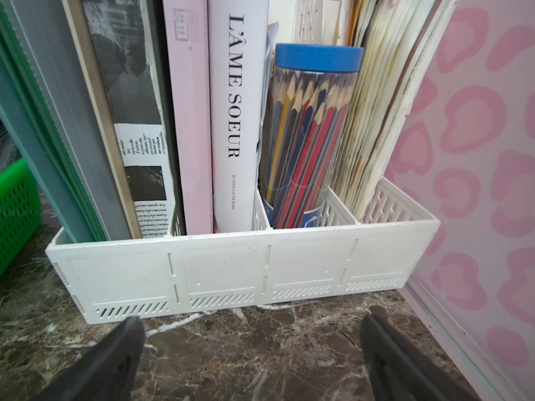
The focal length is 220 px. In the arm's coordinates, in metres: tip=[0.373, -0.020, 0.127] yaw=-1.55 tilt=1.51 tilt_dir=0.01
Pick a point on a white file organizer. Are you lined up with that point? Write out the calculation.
White file organizer: pixel (216, 277)
Where the gripper would land if lowered straight down: below the image
Offset right in the image ≈ -0.028 m
Offset up in the image ≈ 0.084 m
Image right, in the arm's axes = (cos(yaw), sin(yaw)) = (cos(-1.55), sin(-1.55)) = (0.021, -1.000)
Image up, in the arm's axes = (-sin(yaw), cos(yaw)) = (1.000, 0.021)
Move = offset right * image right + offset up * image up = -0.028 * (0.021, -1.000) + 0.084 * (1.000, 0.021) = (0.083, 0.030) m
Goal = tip + move = (0.373, -0.020) + (0.083, 0.030) = (0.456, 0.010) m
Length of the move = sqrt(0.083^2 + 0.030^2) = 0.088 m
Lined up (within 0.02 m)? 0.088 >= 0.02, so no
